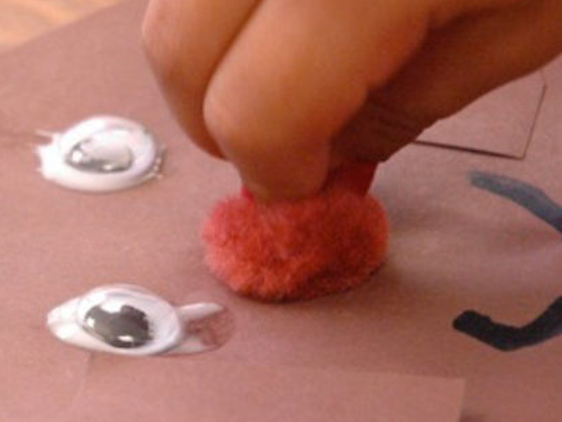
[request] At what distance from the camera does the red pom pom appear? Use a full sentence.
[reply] The range from the camera to the red pom pom is 36.3 cm.
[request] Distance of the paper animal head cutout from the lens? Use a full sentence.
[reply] Seen from the camera, the paper animal head cutout lies at a depth of 34.9 cm.
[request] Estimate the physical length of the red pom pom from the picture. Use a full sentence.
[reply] Based on the photo, the length of the red pom pom is estimated at 2.6 cm.
